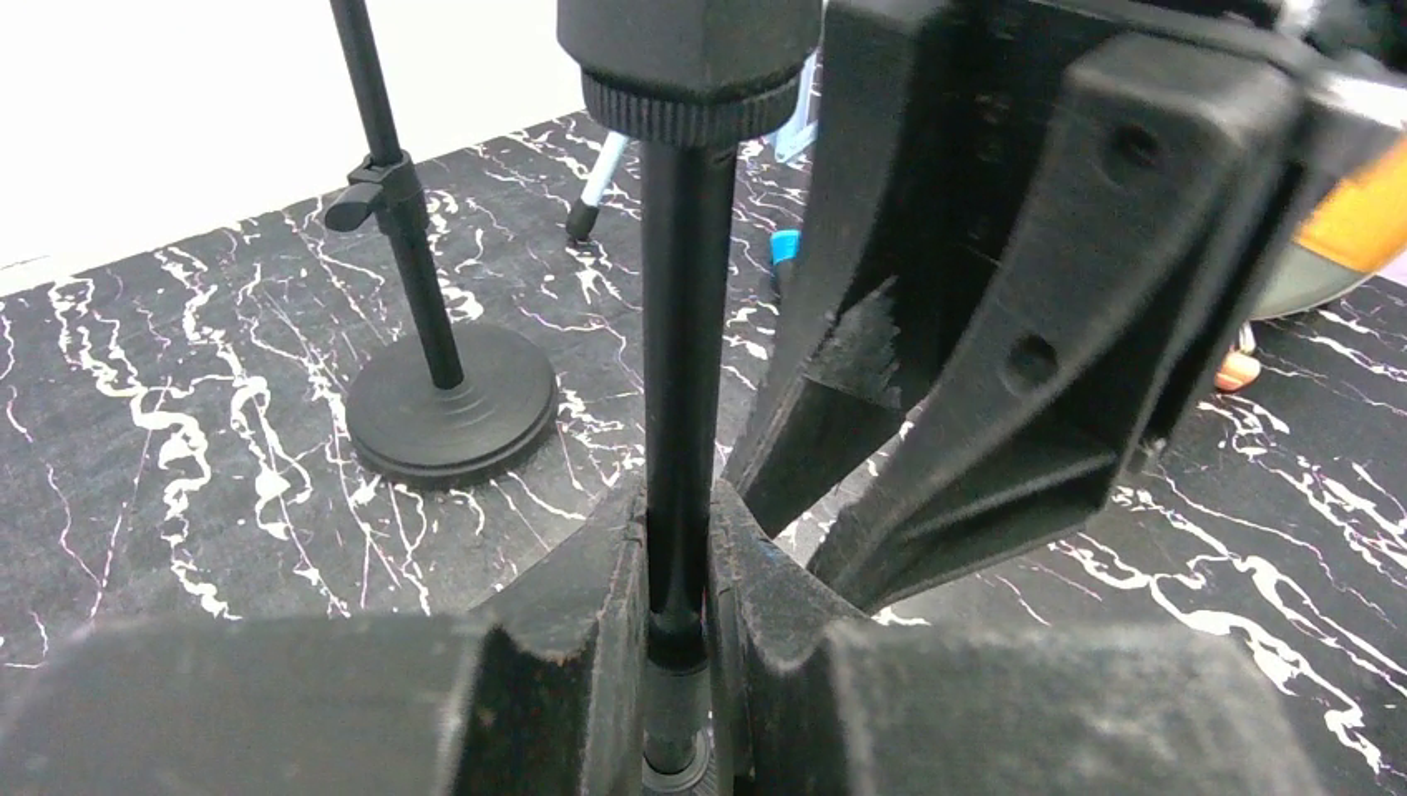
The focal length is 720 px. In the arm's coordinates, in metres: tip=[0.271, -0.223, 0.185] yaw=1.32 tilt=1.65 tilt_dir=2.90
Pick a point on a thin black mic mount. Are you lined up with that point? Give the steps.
Thin black mic mount: pixel (687, 334)
Where the gripper would land if lowered vertically: (660, 766)
Offset right in the picture ~ -0.001 m
Offset up in the picture ~ -0.027 m, after correcting for the viewing angle (in raw pixels, the point is above the landing spot)
Picture right, in the arm's axes = (cos(yaw), sin(yaw)) = (cos(1.32), sin(1.32)) = (0.248, 0.969)
Picture up, in the arm's axes = (-sin(yaw), cos(yaw)) = (-0.969, 0.248)
Move = offset right * picture right + offset up * picture up = -0.001 * (0.248, 0.969) + (-0.027) * (-0.969, 0.248) = (0.026, -0.008) m
Goal = tip + move = (0.271, -0.223) + (0.026, -0.008) = (0.297, -0.231) m
Length of the move = sqrt(0.026**2 + (-0.008)**2) = 0.027 m
Lined up (within 0.02 m)? 0.027 >= 0.02, so no
